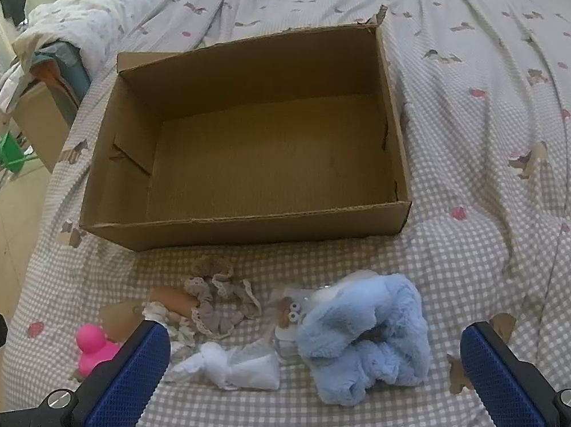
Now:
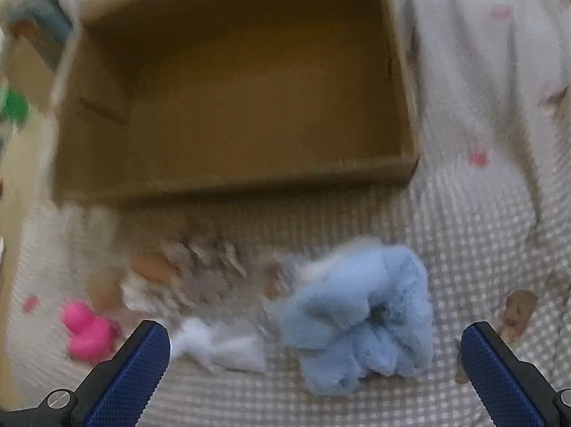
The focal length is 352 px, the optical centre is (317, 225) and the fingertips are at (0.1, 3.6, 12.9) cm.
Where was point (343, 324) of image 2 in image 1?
[355, 331]
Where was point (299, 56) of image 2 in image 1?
[307, 125]
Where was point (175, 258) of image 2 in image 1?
[194, 290]
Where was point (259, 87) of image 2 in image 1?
[271, 149]
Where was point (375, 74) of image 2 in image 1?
[372, 143]
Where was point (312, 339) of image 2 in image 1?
[327, 347]
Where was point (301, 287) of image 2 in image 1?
[315, 307]
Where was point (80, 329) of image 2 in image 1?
[90, 352]
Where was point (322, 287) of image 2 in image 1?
[336, 301]
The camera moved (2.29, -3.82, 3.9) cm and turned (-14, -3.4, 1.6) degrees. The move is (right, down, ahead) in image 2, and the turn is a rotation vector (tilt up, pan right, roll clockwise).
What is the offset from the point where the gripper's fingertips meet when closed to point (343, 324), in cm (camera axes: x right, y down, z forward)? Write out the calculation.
In image 1: (355, 331)
Lens distortion: small
Without the rotation = (355, 331) rotated by (14, 3.4, -1.6) degrees = (376, 241)
Shift in y = 241 − 324 = -83 px
Pixels from centre = 241 − 225 = 16 px
Depth = (focal length × move down − pixels from centre × move ahead) ÷ shift = (352 × (-3.82) − 16 × 3.9) ÷ (-83) = (-1344.64 − 62.4) ÷ (-83) = -1407.04 ÷ (-83) = 17.0 cm
Right of the camera ≈ 1.3 cm
Down from the camera ≈ 4.9 cm
From the fingertips = (right, down, depth) − fingertips = (1.3, 4.9, 17.0) − (0.1, 3.6, 12.9) = (1.2, 1.3, 4.1) cm
Would the fingertips close on that exact spot? no
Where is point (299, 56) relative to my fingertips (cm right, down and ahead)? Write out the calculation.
In image 1: (307, 125)
Lens distortion: too large to triangulate
Depth ≈ 30.2 cm
Right of the camera ≈ -1.7 cm
Down from the camera ≈ -15.9 cm
From the fingertips = (right, down, depth) − fingertips = (-1.7, -15.9, 30.2) − (0.1, 3.6, 12.9) = (-1.8, -19.5, 17.3) cm
Would the fingertips close on that exact spot? no
